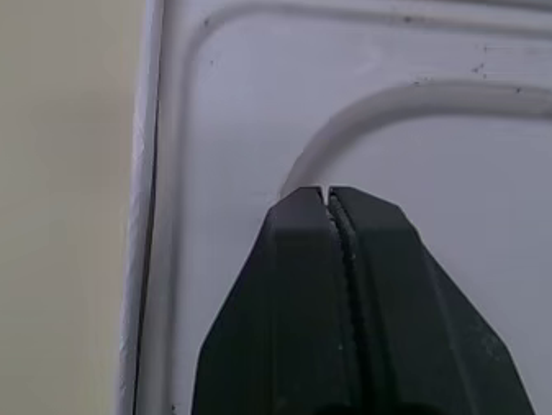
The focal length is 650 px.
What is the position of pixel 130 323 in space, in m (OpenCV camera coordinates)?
(-0.022, 0.017, 0.097)

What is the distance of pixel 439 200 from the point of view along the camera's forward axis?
0.112 m

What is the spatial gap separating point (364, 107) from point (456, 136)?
0.017 m

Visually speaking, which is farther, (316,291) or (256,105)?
(256,105)

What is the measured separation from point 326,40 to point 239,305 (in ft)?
0.200

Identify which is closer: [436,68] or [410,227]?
[410,227]

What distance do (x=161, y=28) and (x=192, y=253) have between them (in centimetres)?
4.0

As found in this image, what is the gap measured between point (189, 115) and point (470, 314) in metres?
0.057

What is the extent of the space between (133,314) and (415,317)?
4.7 centimetres

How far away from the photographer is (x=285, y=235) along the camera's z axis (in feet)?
0.251

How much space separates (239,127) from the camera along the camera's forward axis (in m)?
0.107

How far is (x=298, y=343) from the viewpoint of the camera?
2.52 inches

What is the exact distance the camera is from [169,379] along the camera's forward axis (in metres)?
0.094

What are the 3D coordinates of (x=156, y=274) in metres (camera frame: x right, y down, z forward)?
(-0.018, 0.010, 0.097)

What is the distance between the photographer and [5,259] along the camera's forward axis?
0.103m

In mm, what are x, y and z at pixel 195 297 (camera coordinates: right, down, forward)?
(-12, 13, 98)

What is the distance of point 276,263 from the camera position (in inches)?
2.85

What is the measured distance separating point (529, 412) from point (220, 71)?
0.071m

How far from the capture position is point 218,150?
0.105m

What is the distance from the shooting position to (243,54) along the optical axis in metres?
0.110

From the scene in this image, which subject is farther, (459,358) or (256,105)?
(256,105)
